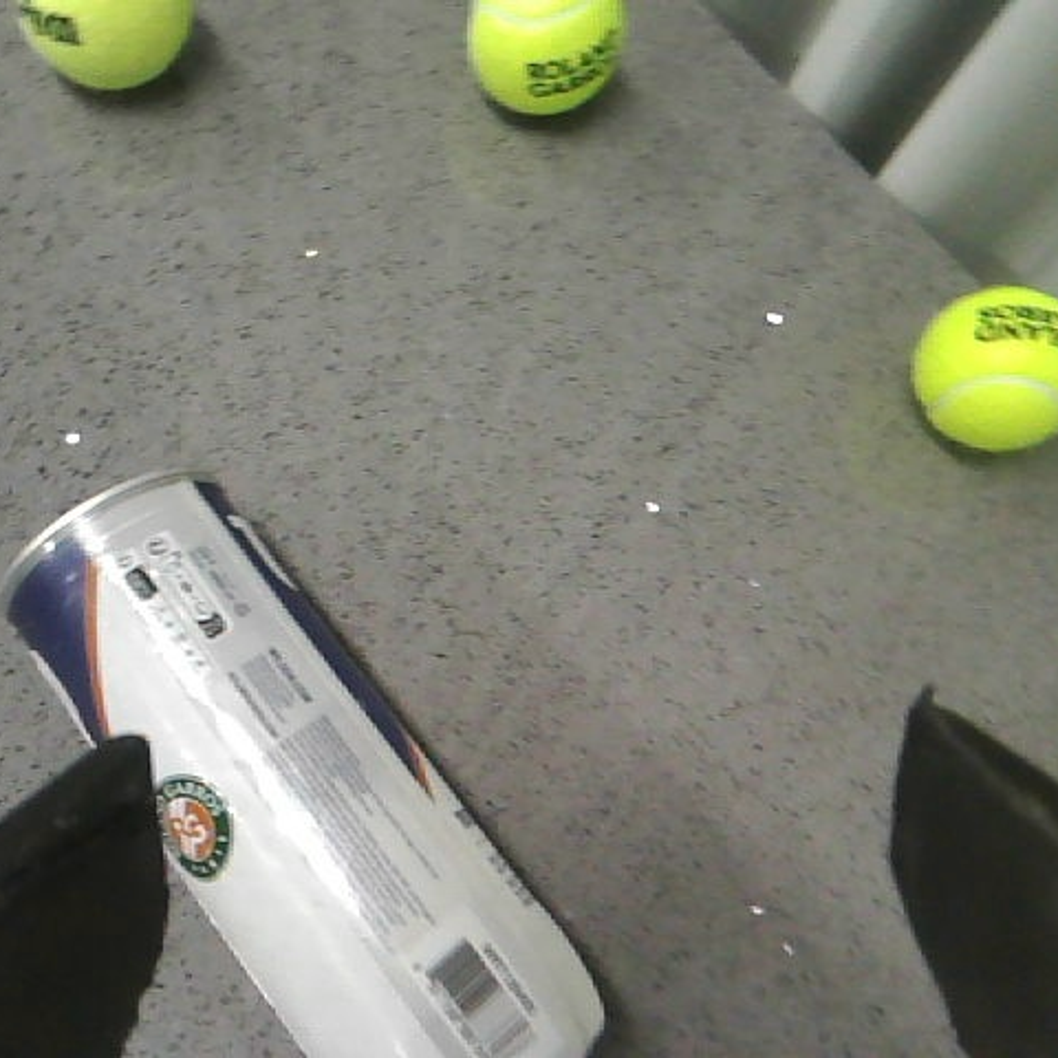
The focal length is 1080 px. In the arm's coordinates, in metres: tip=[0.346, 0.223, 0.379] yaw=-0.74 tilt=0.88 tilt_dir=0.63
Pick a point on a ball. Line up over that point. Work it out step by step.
Ball: at (1008, 358)
Spot straight below the gripper: (359, 977)
Gap right in the image ≈ 0.236 m
Gap up in the image ≈ 0.221 m
Image right, in the arm's axes = (cos(yaw), sin(yaw)) = (cos(-0.74), sin(-0.74)) = (0.738, -0.674)
Image up, in the arm's axes = (-sin(yaw), cos(yaw)) = (0.674, 0.738)
Move = gap right * image right + gap up * image up = 0.236 * (0.738, -0.674) + 0.221 * (0.674, 0.738) = (0.323, 0.004) m
New position = tip + move = (0.346, 0.223) + (0.323, 0.004) = (0.669, 0.227) m
Length of the move = sqrt(0.323^2 + 0.004^2) = 0.323 m
Lined up before moving (within 0.02 m)? 0.323 >= 0.02, so no
